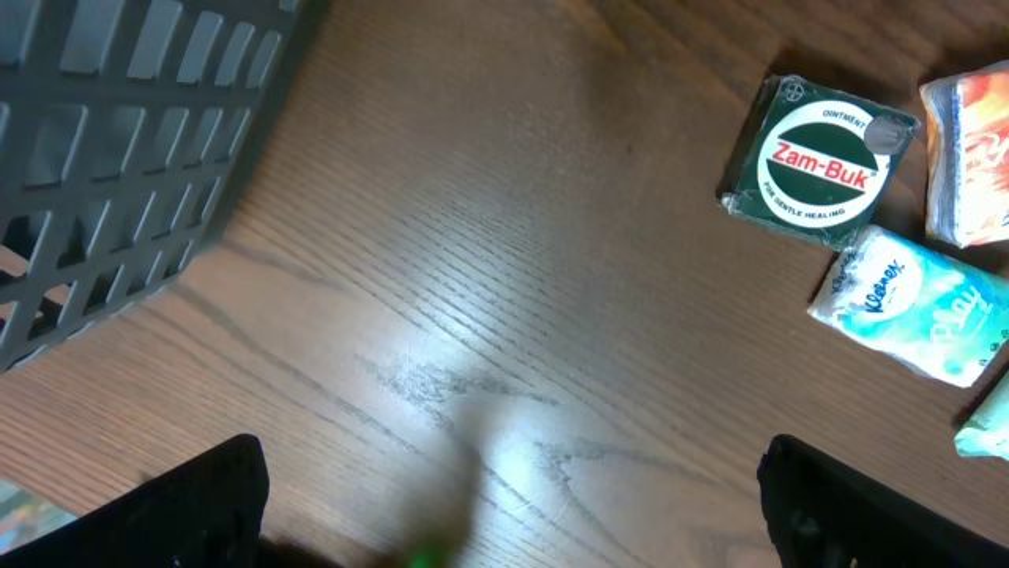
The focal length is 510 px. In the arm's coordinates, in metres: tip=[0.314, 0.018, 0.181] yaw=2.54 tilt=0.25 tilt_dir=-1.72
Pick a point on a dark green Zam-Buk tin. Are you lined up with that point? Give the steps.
Dark green Zam-Buk tin: pixel (828, 142)
Going straight down, the gripper lands at: (544, 265)
Gap right in the picture ~ 0.126 m
Gap up in the picture ~ 0.066 m
Picture right, in the arm's axes = (cos(yaw), sin(yaw)) = (cos(2.54), sin(2.54)) = (-0.824, 0.566)
Picture up, in the arm's axes = (-sin(yaw), cos(yaw)) = (-0.566, -0.824)
Move = gap right * picture right + gap up * picture up = 0.126 * (-0.824, 0.566) + 0.066 * (-0.566, -0.824) = (-0.141, 0.017) m
New position = tip + move = (0.314, 0.018) + (-0.141, 0.017) = (0.173, 0.035) m
Distance to move = sqrt((-0.141)**2 + 0.017**2) = 0.142 m
Lined up (within 0.02 m)? 0.142 >= 0.02, so no
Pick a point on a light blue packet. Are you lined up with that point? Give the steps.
Light blue packet: pixel (912, 302)
Going straight down, the gripper lands at: (544, 265)
Gap right in the picture ~ 0.170 m
Gap up in the picture ~ -0.004 m
Picture right, in the arm's axes = (cos(yaw), sin(yaw)) = (cos(2.54), sin(2.54)) = (-0.824, 0.566)
Picture up, in the arm's axes = (-sin(yaw), cos(yaw)) = (-0.566, -0.824)
Move = gap right * picture right + gap up * picture up = 0.170 * (-0.824, 0.566) + (-0.004) * (-0.566, -0.824) = (-0.138, 0.100) m
New position = tip + move = (0.314, 0.018) + (-0.138, 0.100) = (0.176, 0.118) m
Distance to move = sqrt((-0.138)**2 + 0.100**2) = 0.170 m
Lined up (within 0.02 m)? 0.170 >= 0.02, so no
